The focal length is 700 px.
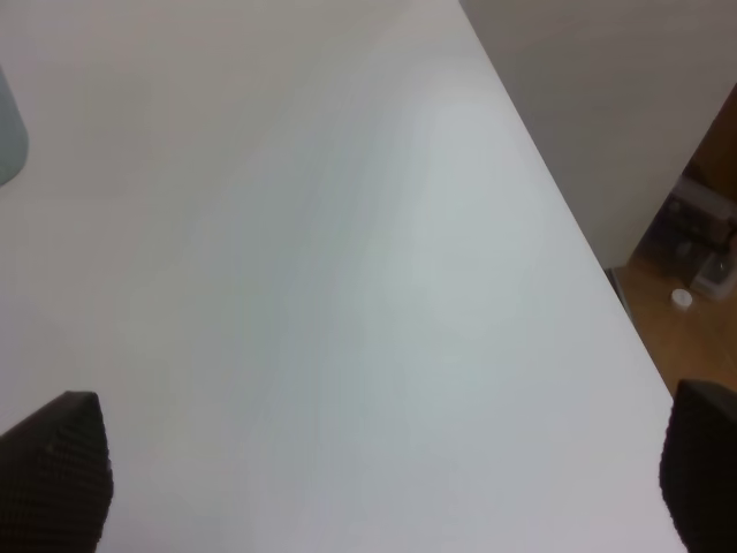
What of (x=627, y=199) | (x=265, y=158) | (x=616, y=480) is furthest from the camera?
(x=627, y=199)

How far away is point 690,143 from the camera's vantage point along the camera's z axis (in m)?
1.042

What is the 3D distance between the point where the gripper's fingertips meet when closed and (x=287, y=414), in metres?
0.261

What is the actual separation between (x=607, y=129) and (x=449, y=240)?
617 millimetres

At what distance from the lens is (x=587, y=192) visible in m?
1.102

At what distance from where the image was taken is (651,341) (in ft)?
4.460

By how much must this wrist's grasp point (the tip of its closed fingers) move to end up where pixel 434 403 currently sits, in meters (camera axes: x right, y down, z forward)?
(0.033, 0.040, 0.266)

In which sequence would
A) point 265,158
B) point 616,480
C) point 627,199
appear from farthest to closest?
1. point 627,199
2. point 265,158
3. point 616,480

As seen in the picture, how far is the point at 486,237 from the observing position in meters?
0.470

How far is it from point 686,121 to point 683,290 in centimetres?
52.4

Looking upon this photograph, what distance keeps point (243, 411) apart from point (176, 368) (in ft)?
0.151

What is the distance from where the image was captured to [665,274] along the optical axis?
58.09 inches

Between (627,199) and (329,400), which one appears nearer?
(329,400)

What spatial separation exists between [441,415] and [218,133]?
0.878 ft

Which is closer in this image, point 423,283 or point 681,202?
point 423,283

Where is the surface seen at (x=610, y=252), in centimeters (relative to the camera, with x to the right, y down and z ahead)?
(42.8, -4.3, 125.8)

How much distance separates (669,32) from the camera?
0.856 metres

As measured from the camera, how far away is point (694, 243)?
1404 mm

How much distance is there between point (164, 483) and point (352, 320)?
137mm

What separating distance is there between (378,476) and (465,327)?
110mm

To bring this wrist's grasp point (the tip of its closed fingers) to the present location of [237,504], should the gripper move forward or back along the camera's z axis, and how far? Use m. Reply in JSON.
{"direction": "forward", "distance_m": 0.220}

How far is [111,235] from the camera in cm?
44.0

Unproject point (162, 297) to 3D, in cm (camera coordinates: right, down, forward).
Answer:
(-12.2, 1.2, 41.4)

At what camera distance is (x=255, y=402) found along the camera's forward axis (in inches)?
14.80

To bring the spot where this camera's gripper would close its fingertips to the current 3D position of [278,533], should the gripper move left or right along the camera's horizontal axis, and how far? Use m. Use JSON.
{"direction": "left", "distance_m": 0.046}

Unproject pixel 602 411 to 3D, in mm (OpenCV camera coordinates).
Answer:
(129, 75, 392)

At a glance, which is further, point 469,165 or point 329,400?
point 469,165
